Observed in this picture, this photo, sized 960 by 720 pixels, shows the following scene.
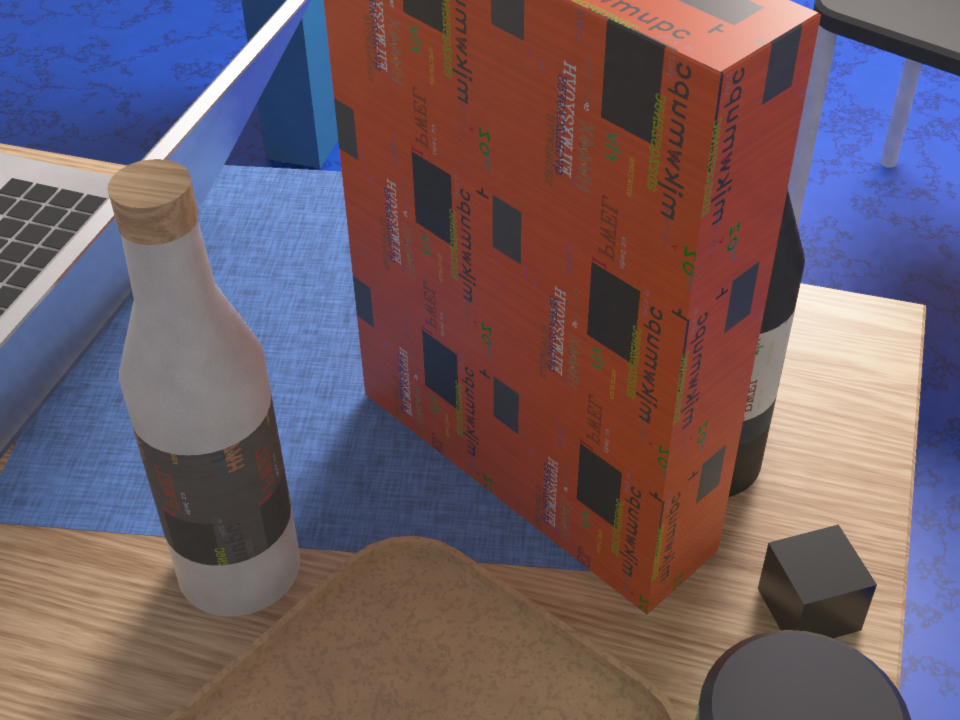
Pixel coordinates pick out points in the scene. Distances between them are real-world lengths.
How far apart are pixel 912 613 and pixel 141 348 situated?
124.2 centimetres

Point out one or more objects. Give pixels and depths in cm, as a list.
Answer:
- cube [816, 583]: 57.6 cm

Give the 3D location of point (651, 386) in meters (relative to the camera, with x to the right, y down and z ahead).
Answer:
(0.068, 0.011, 0.512)

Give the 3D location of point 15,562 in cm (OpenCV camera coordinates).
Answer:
(-23.0, 10.0, 63.4)

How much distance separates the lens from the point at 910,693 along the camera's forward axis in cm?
144.4

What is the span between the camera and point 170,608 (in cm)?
61.3

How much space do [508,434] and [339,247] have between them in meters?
0.241

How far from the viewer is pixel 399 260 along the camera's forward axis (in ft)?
2.001

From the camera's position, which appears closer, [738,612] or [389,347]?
[738,612]

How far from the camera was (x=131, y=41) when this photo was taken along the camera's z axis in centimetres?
248.7

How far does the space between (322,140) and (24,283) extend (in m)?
1.430

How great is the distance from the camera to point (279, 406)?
0.708 meters

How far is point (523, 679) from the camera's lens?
579 millimetres

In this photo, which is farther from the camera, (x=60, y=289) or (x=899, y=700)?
(x=60, y=289)

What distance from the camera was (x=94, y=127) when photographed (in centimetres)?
227.6

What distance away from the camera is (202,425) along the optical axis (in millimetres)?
518

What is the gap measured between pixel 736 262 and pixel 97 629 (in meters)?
0.345
